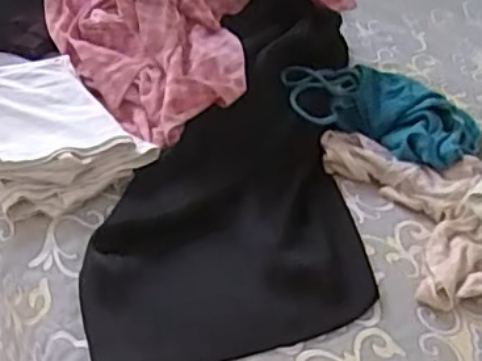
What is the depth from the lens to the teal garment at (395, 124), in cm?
96.0
